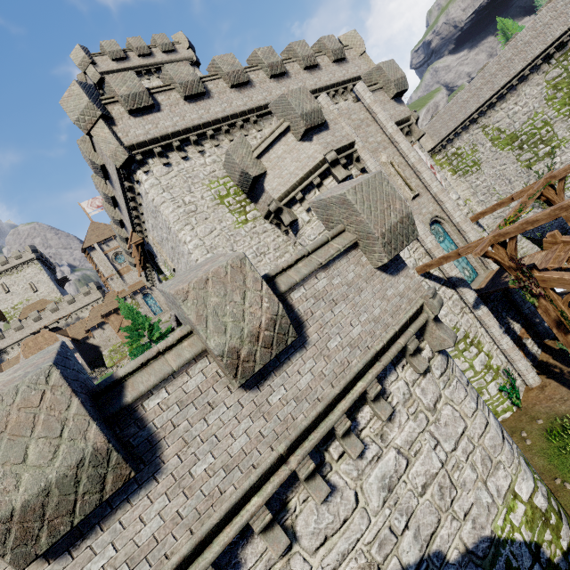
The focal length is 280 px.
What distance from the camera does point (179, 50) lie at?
29.5m

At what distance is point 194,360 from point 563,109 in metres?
38.8

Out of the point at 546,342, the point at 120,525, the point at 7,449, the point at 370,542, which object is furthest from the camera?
the point at 546,342

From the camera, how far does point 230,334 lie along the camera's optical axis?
14.5 ft

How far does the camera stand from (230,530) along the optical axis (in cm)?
421

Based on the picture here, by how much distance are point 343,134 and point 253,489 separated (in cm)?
1409

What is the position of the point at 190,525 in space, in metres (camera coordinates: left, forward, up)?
(1.33, 3.99, -3.38)

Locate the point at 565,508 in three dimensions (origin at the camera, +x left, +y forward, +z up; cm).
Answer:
(-872, 884, -692)

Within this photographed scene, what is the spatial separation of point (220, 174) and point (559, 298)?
15.9m

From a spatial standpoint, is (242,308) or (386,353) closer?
(242,308)

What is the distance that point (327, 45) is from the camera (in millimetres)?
20094

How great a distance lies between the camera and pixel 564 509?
801cm

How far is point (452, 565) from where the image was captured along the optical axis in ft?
18.6

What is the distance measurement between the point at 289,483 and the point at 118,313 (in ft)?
151

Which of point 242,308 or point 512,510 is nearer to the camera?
point 242,308

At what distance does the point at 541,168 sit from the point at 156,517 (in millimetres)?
41120

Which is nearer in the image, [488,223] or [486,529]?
[486,529]

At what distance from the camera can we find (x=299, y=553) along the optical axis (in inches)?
189

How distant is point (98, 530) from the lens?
365cm

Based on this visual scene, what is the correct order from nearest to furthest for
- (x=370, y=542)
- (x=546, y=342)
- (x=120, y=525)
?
(x=120, y=525) < (x=370, y=542) < (x=546, y=342)

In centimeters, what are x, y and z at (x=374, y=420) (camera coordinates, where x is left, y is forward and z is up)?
(-188, 598, -285)

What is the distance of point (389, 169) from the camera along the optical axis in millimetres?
14523

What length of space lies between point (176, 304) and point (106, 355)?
47420 mm
